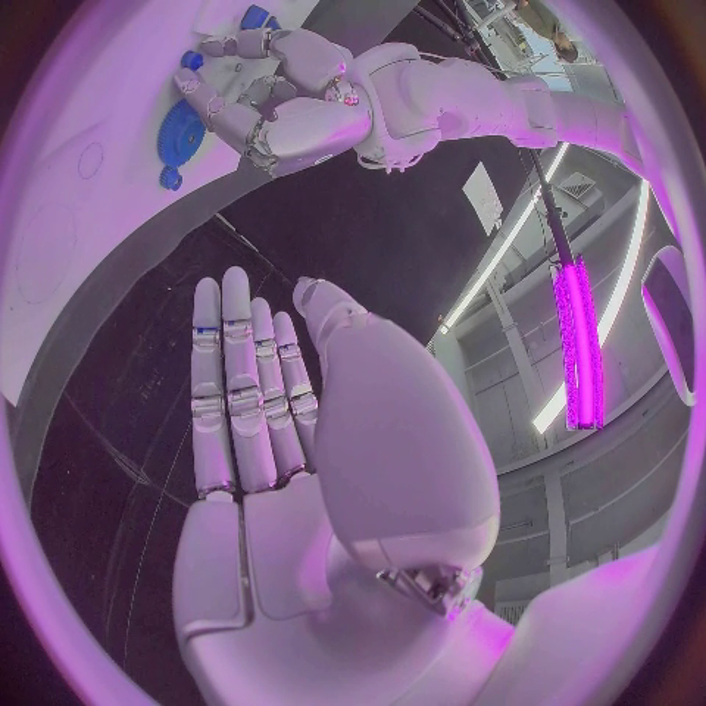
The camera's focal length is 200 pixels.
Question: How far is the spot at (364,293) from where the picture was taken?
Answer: 100.2 centimetres

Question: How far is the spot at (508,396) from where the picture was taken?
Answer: 219.9 centimetres

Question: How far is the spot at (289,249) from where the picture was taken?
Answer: 85.3 centimetres

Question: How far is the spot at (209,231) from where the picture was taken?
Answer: 65.3 centimetres

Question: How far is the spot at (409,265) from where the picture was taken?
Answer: 96.1 centimetres

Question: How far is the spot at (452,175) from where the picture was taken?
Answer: 77.7 centimetres

